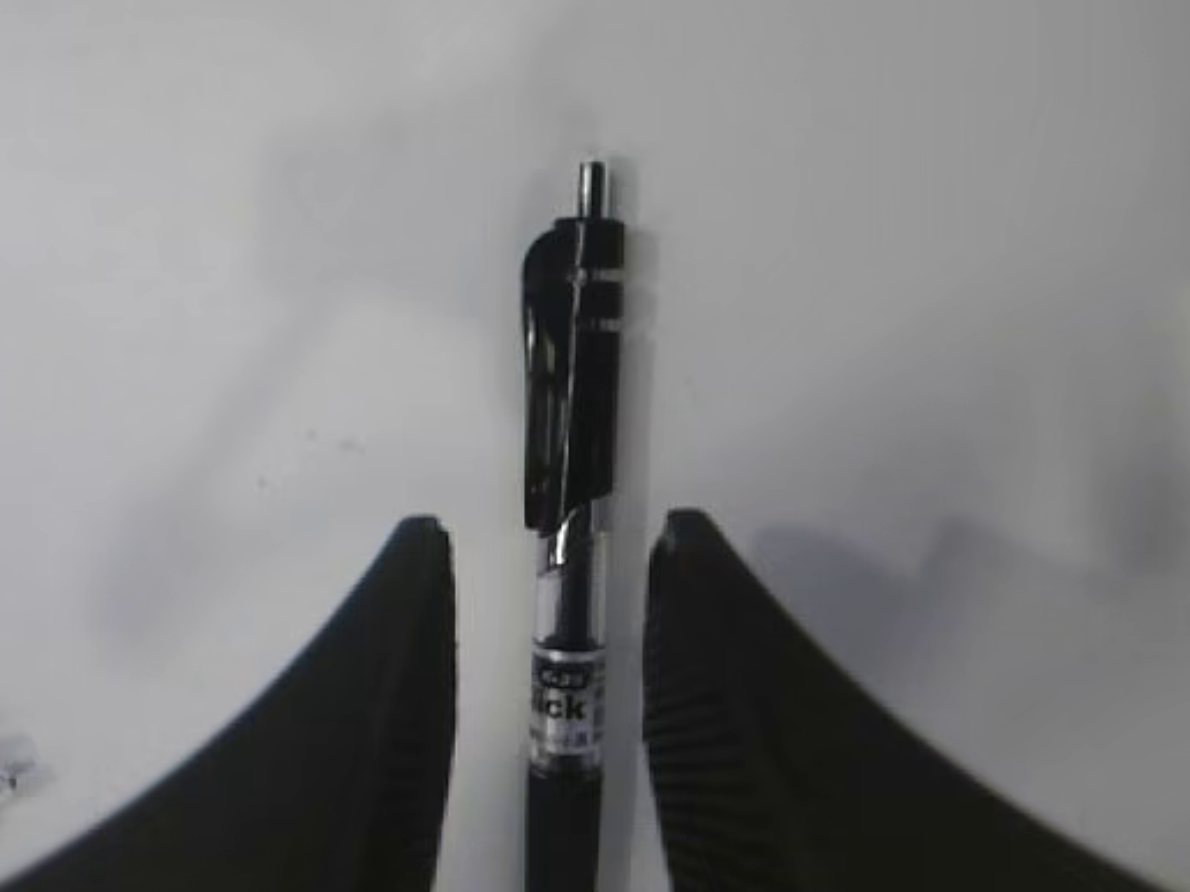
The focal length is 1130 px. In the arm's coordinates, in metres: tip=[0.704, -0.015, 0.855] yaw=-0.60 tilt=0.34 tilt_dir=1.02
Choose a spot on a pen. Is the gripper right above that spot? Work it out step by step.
Pen: pixel (574, 262)
Spot straight below the gripper: (541, 443)
Error right in the image ≈ 0.005 m
Error up in the image ≈ 0.028 m
Image right, in the arm's axes = (cos(yaw), sin(yaw)) = (cos(-0.60), sin(-0.60)) = (0.825, -0.565)
Image up, in the arm's axes = (-sin(yaw), cos(yaw)) = (0.565, 0.825)
Move = error right × image right + error up × image up = 0.005 × (0.825, -0.565) + 0.028 × (0.565, 0.825) = (0.020, 0.020) m
Target = tip + move = (0.704, -0.015) + (0.020, 0.020) = (0.724, 0.005) m
Length of the move = √(0.020² + 0.020²) = 0.028 m
Lined up (within 0.02 m)? 0.028 ≥ 0.02, so no
